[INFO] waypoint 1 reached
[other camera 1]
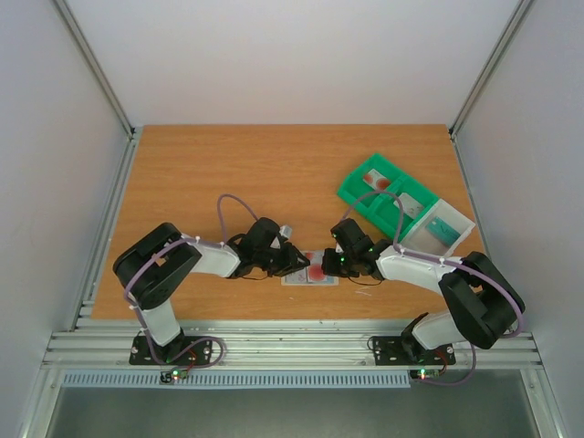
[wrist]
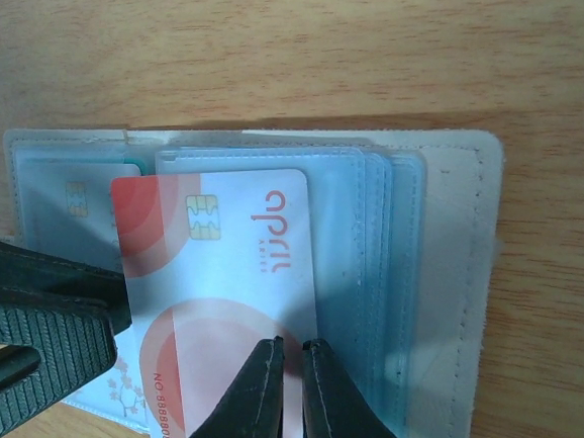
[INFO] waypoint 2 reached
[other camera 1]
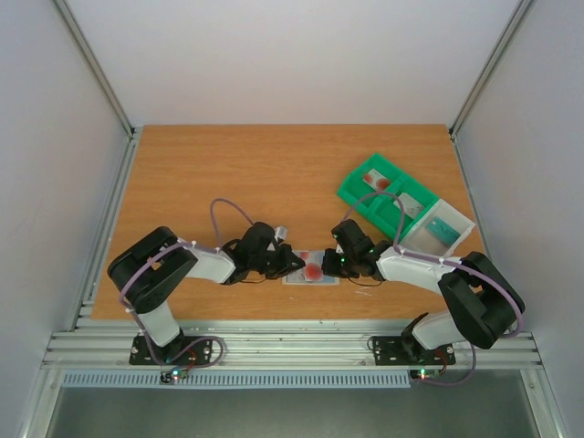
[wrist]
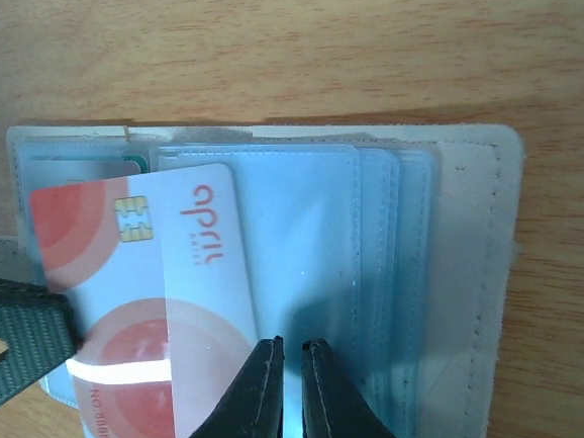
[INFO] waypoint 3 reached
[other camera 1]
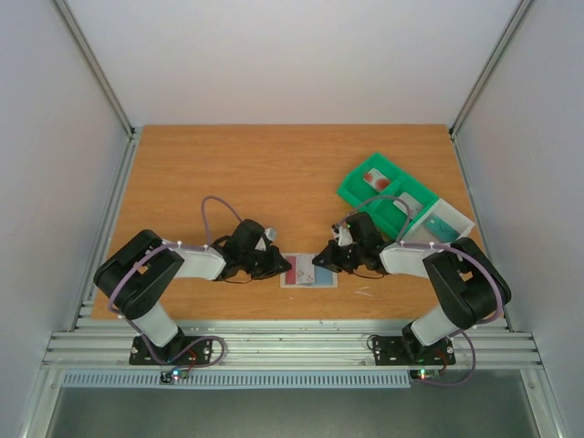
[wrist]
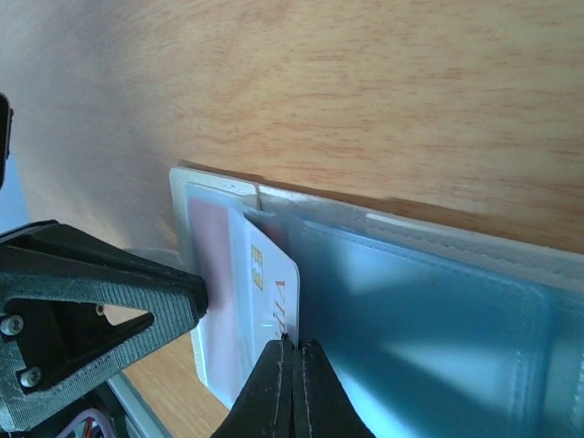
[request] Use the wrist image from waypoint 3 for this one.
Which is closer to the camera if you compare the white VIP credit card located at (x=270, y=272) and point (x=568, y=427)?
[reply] Point (x=568, y=427) is the nearer one.
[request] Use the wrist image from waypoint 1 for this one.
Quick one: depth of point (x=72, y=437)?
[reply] 16.3 centimetres or so.
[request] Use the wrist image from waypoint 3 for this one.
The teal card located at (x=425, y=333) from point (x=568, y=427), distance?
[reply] They're about 2.9 centimetres apart.
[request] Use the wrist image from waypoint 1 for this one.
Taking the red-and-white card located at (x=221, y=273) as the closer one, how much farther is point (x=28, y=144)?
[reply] 3.8 centimetres, approximately.
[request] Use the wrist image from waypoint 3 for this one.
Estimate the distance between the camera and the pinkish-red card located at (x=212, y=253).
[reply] Somewhere near 14.9 centimetres.
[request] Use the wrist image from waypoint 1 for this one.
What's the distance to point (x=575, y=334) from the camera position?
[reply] Roughly 7.7 centimetres from the viewpoint.
